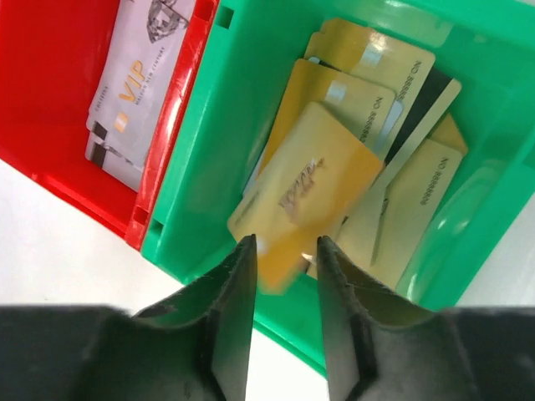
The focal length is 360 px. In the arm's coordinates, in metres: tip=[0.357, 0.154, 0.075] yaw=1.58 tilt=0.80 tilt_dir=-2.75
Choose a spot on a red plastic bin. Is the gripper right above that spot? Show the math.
Red plastic bin: at (47, 37)
Spot straight below the gripper: (292, 237)
Error right in the picture ≈ -0.138 m
Error up in the picture ≈ 0.096 m
Picture right, in the arm's axes = (cos(yaw), sin(yaw)) = (cos(1.58), sin(1.58)) = (-0.009, 1.000)
Picture up, in the arm's axes = (-sin(yaw), cos(yaw)) = (-1.000, -0.009)
Move = error right · picture right + error up · picture up = -0.138 · (-0.009, 1.000) + 0.096 · (-1.000, -0.009) = (-0.095, -0.139) m
Target = tip + move = (0.357, 0.154) + (-0.095, -0.139) = (0.262, 0.015) m
Distance to move = √((-0.095)² + (-0.139)²) = 0.168 m
Lined up (within 0.02 m)? 0.168 ≥ 0.02, so no
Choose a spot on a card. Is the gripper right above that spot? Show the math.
Card: at (317, 175)
Spot straight below the gripper: (292, 237)
Error right in the picture ≈ 0.009 m
Error up in the picture ≈ 0.027 m
Picture right, in the arm's axes = (cos(yaw), sin(yaw)) = (cos(1.58), sin(1.58)) = (-0.009, 1.000)
Picture up, in the arm's axes = (-sin(yaw), cos(yaw)) = (-1.000, -0.009)
Move = error right · picture right + error up · picture up = 0.009 · (-0.009, 1.000) + 0.027 · (-1.000, -0.009) = (-0.027, 0.009) m
Target = tip + move = (0.357, 0.154) + (-0.027, 0.009) = (0.330, 0.163) m
Distance to move = √((-0.027)² + 0.009²) = 0.028 m
Lined up (within 0.02 m)? 0.028 ≥ 0.02, so no
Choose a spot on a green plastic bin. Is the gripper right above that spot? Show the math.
Green plastic bin: at (534, 62)
Spot straight below the gripper: (292, 237)
Error right in the picture ≈ 0.081 m
Error up in the picture ≈ 0.063 m
Picture right, in the arm's axes = (cos(yaw), sin(yaw)) = (cos(1.58), sin(1.58)) = (-0.009, 1.000)
Picture up, in the arm's axes = (-sin(yaw), cos(yaw)) = (-1.000, -0.009)
Move = error right · picture right + error up · picture up = 0.081 · (-0.009, 1.000) + 0.063 · (-1.000, -0.009) = (-0.064, 0.080) m
Target = tip + move = (0.357, 0.154) + (-0.064, 0.080) = (0.293, 0.234) m
Distance to move = √((-0.064)² + 0.080²) = 0.102 m
Lined up (within 0.02 m)? 0.102 ≥ 0.02, so no
